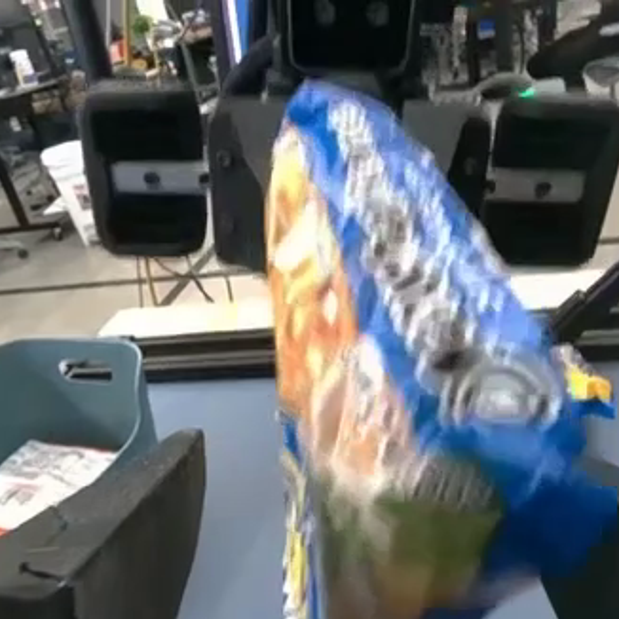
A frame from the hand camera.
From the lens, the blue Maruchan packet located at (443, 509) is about 7 cm away.
